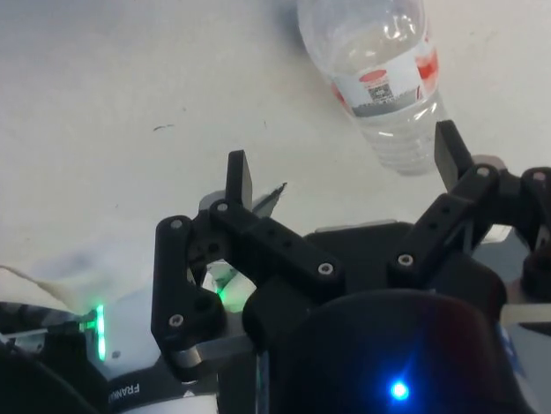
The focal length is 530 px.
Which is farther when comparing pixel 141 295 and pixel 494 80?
pixel 141 295

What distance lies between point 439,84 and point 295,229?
261 millimetres

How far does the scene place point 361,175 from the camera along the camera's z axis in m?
0.53

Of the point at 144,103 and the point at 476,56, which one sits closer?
the point at 144,103

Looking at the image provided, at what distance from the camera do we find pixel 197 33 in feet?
1.03

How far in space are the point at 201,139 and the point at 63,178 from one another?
114mm

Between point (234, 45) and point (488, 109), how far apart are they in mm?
244

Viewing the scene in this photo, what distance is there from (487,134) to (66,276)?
446 millimetres

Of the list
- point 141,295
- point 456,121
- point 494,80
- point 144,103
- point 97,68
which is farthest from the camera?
point 141,295

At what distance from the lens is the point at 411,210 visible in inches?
25.29

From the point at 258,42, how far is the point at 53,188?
216 mm

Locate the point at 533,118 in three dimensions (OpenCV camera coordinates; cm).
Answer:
(23.4, -8.0, 49.3)

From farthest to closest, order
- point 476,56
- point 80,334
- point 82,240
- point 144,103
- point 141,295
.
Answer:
point 80,334, point 141,295, point 82,240, point 476,56, point 144,103

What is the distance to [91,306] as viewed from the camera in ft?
1.94

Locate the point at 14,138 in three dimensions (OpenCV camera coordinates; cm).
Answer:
(-17.6, -4.6, 36.6)

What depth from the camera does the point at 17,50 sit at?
298 millimetres

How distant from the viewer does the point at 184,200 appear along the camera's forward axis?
19.60 inches

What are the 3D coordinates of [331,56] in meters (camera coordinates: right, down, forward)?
(0.028, -0.075, 0.271)

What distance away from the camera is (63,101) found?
0.34m

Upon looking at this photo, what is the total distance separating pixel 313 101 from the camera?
398 millimetres

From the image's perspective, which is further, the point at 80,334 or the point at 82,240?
the point at 80,334

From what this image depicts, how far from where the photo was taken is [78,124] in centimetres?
36.7

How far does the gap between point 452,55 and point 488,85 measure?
2.48 inches
